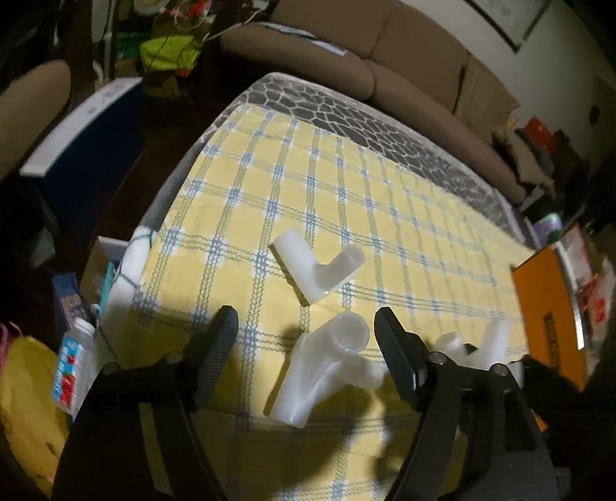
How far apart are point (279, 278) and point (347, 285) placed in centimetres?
4.7

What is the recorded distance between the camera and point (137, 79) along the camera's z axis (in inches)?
15.79

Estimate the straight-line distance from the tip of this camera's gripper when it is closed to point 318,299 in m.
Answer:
0.01

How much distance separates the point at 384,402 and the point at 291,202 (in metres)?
0.15

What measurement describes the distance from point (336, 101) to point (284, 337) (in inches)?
14.36

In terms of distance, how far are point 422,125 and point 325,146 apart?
818mm

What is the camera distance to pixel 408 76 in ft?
3.35

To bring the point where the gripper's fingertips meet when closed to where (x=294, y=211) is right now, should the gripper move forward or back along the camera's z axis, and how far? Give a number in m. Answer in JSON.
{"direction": "forward", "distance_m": 0.041}

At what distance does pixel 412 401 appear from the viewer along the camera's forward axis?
2.50 inches

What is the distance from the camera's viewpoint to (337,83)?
0.69m

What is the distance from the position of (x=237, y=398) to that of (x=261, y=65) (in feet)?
3.00

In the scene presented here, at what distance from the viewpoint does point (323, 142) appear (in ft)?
0.78

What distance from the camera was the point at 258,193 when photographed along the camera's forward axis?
0.17 m

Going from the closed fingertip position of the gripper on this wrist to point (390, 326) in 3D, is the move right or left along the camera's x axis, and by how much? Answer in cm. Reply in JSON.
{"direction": "right", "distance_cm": 3.6}

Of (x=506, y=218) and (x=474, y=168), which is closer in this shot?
(x=506, y=218)

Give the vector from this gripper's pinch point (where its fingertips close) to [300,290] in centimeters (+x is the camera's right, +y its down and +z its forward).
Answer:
(-0.3, -1.1, 0.5)

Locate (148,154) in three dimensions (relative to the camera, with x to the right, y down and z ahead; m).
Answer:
(-0.520, -0.311, 0.614)

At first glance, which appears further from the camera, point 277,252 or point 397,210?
point 397,210

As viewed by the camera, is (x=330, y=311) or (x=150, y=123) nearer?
(x=330, y=311)

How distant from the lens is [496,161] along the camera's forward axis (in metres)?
0.94

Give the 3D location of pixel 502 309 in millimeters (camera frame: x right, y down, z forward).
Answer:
(254, 79, 222)

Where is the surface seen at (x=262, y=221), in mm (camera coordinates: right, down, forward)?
(-29, -18, 156)

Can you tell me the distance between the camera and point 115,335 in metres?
0.09

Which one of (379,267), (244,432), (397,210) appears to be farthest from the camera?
(397,210)

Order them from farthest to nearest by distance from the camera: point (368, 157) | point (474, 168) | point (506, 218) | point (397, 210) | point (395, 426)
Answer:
1. point (474, 168)
2. point (506, 218)
3. point (368, 157)
4. point (397, 210)
5. point (395, 426)

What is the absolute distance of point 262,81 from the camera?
28.9 centimetres

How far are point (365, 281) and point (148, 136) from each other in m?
0.89
